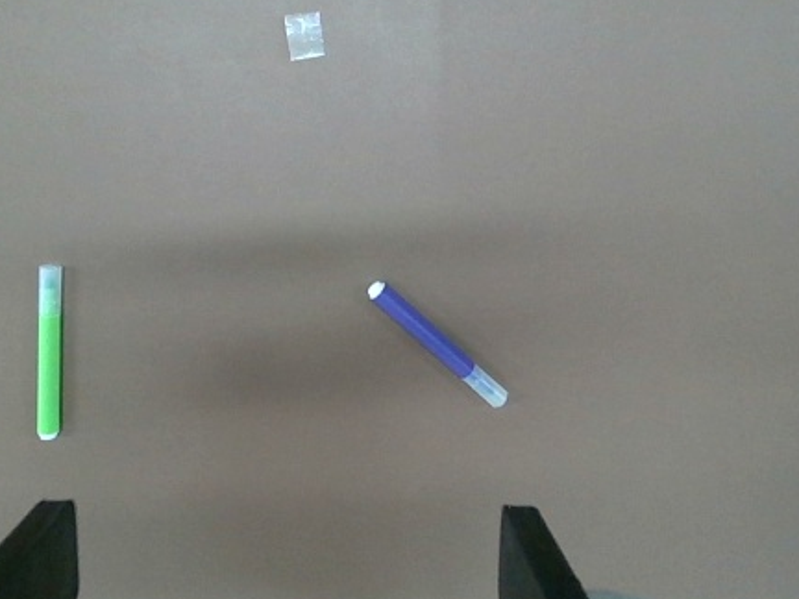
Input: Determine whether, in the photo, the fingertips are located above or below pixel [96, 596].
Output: Above.
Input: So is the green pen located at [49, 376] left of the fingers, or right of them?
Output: Left.
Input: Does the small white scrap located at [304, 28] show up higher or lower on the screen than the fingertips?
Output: Higher.
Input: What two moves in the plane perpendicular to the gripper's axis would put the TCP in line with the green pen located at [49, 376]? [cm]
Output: Left 20.2 cm / down 6.2 cm.
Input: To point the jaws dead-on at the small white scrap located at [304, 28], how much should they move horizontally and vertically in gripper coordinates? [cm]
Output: Left 1.2 cm / up 18.3 cm.
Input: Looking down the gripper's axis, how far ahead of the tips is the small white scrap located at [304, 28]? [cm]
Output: 33.5 cm.
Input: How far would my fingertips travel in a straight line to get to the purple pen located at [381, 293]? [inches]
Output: 14.0 in.
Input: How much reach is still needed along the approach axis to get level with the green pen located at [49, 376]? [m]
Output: 0.358 m.
